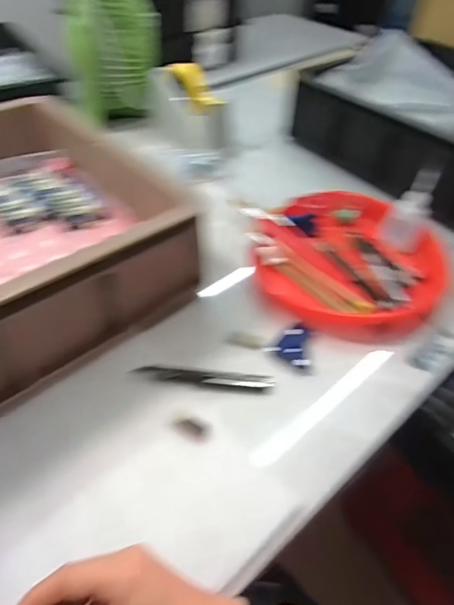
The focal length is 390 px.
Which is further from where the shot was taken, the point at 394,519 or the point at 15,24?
the point at 15,24

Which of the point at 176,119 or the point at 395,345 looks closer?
the point at 395,345

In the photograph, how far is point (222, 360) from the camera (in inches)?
16.08

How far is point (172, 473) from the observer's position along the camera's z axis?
334 millimetres

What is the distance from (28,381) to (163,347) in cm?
13.4

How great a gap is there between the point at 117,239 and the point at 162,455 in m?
0.201

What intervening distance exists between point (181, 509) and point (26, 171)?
55.1 centimetres

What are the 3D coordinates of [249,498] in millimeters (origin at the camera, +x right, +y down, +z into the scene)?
(19, 165, 324)

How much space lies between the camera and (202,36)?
3.080ft

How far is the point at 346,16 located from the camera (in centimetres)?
208.8

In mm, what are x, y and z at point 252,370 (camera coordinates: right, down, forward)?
(26, 70, 398)

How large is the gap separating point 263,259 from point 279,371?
0.165 meters

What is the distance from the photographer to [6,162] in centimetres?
61.3

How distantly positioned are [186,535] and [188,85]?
69.9cm

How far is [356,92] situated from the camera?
2.421ft

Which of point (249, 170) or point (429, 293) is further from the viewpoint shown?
point (249, 170)

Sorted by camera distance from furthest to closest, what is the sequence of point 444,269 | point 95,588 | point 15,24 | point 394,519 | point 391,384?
point 15,24 > point 394,519 > point 444,269 > point 391,384 > point 95,588

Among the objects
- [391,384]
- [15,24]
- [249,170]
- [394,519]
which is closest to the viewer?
[391,384]

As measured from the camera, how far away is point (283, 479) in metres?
0.329

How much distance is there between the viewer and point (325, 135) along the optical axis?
2.174 ft

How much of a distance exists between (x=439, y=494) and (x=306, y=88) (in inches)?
25.90

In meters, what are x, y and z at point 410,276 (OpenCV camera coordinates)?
(0.231, -0.032, 0.487)

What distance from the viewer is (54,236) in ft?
1.774
